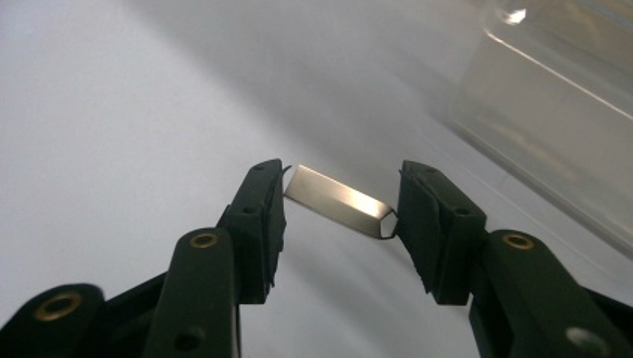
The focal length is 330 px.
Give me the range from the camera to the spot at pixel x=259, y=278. That's 75 millimeters.
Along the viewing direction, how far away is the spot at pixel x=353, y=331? Somewhere near 143 millimeters.
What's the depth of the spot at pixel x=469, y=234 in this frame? Looks like 73 millimeters.
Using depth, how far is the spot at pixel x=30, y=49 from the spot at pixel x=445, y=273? Straight line: 277 millimeters.
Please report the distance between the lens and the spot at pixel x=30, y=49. Depth: 211 millimeters.
